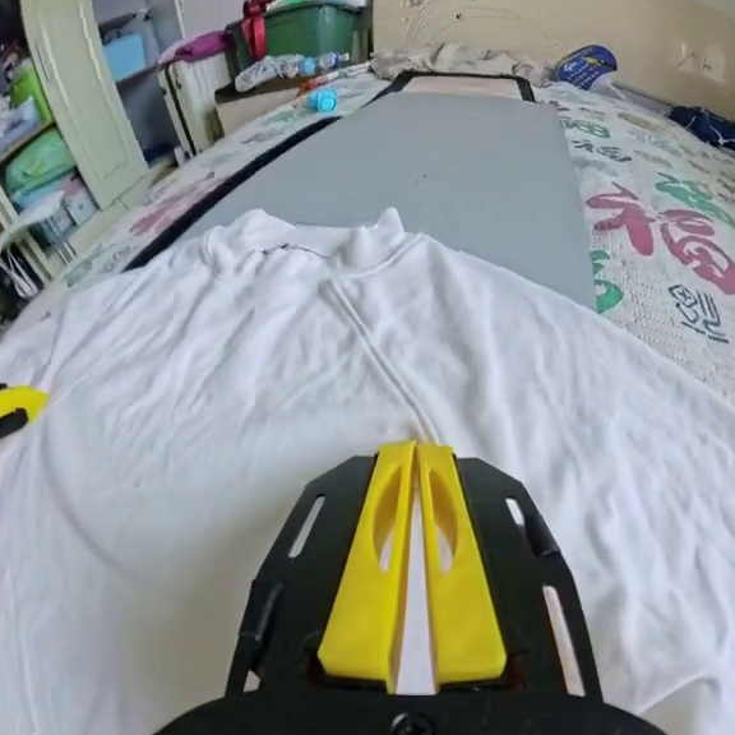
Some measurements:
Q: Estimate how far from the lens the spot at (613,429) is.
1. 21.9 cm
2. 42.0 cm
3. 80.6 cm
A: 1.
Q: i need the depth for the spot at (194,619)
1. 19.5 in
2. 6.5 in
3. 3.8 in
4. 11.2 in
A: 2.
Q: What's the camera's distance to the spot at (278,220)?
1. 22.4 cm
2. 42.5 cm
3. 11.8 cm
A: 2.
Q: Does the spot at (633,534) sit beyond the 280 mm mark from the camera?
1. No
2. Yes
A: 1.
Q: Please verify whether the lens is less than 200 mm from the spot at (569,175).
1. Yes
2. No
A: 2.
